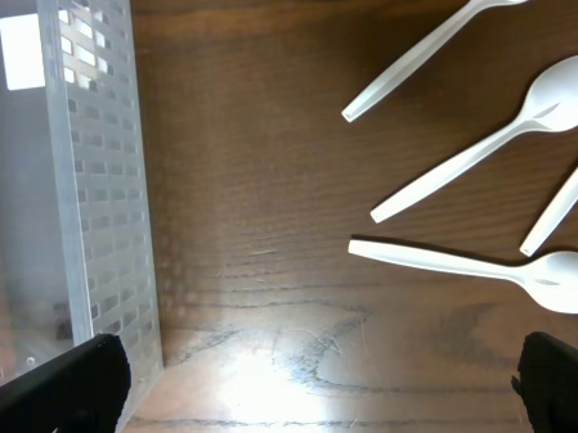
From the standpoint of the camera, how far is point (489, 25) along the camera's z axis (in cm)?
23.6

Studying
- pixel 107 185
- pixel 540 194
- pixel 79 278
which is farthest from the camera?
pixel 540 194

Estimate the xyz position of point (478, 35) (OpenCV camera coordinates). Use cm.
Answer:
(11.1, -10.7, 23.7)

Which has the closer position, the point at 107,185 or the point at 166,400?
the point at 107,185

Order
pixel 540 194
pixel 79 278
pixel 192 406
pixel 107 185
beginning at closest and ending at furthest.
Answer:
pixel 79 278
pixel 107 185
pixel 540 194
pixel 192 406

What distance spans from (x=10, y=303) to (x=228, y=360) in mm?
149

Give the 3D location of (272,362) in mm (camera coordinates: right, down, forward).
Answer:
(-10, 94, 268)

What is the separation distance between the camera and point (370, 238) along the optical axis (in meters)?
0.25

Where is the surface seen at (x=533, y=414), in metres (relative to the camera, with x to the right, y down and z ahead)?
(0.053, 0.043, 0.086)

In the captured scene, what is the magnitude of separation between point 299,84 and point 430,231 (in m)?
0.12

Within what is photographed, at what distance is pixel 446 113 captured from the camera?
0.24m

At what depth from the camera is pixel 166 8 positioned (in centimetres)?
25.9

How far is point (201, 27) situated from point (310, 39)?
6.7 cm

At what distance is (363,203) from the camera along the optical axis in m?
0.25

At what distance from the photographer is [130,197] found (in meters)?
0.24

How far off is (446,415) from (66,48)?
0.943 feet

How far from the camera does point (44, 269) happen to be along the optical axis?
281mm

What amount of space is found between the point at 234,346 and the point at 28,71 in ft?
0.71

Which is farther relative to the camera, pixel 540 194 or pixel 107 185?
pixel 540 194

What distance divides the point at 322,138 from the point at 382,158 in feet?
0.13

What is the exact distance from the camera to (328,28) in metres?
0.25

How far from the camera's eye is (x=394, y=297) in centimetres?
25.5

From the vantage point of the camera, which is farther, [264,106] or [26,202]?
[26,202]
